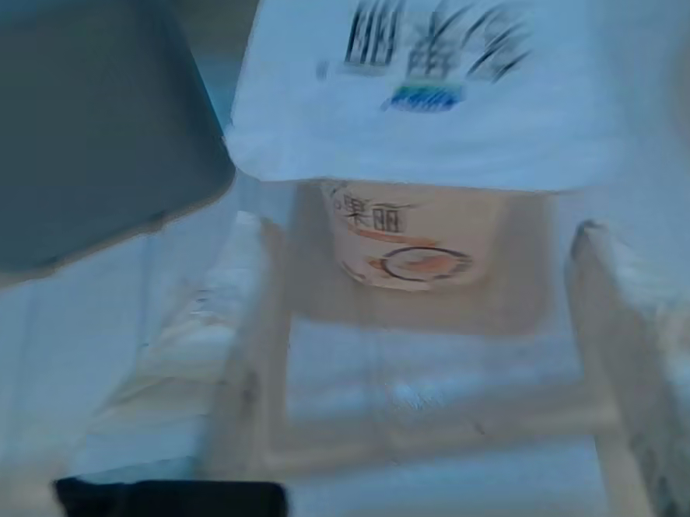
The small cup at pixel (408, 235) — depth in m? Return JSON.
Answer:
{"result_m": 0.109}
Estimate the camera's range to the dark container at pixel (34, 119). Give it in m. Return JSON.
Answer:
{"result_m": 0.117}
depth of the white printed packet at pixel (425, 89)
Give it in m. Return JSON.
Answer:
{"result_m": 0.093}
Where along the depth axis is the point at (551, 75), counting from the camera in m? Return JSON.
Answer:
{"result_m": 0.093}
Which is nearer to the camera, would you say: the point at (352, 347) or the point at (572, 493)? Return JSON.
Answer:
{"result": "point at (572, 493)"}
Check whether the point at (91, 217) lies at a greater depth than the point at (383, 55). Return JSON.
Answer:
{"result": true}
